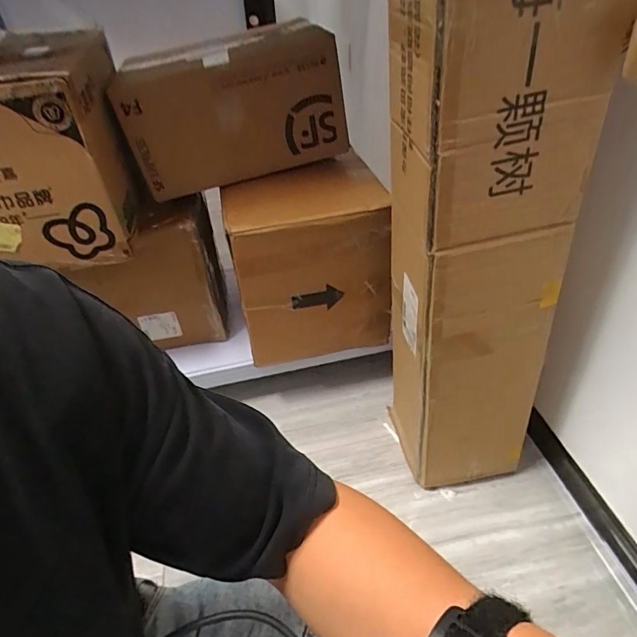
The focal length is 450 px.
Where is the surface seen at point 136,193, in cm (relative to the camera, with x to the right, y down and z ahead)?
(-34.0, -23.3, 84.6)

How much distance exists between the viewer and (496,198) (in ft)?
1.752

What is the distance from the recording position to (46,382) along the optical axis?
21.2cm

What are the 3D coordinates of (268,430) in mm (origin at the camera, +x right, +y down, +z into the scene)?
(-36, 81, 327)

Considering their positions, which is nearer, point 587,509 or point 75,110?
point 75,110

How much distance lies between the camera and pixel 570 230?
0.580 meters

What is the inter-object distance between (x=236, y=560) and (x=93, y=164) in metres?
0.630

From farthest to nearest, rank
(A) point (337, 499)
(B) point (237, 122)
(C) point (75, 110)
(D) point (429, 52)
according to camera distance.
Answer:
(B) point (237, 122), (C) point (75, 110), (D) point (429, 52), (A) point (337, 499)

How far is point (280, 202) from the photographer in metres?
0.821

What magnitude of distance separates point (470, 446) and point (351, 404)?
0.341m

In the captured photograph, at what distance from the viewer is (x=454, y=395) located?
72.4 cm

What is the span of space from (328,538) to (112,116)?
77.0 cm

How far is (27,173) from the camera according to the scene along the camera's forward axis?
0.668 m

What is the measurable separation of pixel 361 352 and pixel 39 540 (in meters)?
0.869

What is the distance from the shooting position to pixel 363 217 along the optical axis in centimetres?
78.9

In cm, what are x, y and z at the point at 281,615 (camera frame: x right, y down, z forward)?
(-3.8, 30.9, 47.0)

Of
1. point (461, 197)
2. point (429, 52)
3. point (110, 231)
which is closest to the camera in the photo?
point (429, 52)

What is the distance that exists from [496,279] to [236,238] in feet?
1.385

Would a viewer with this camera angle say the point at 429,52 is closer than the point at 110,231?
Yes

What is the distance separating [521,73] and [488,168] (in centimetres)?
10.0

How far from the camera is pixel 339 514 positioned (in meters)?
0.292

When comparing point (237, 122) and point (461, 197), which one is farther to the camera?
point (237, 122)

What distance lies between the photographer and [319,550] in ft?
0.914
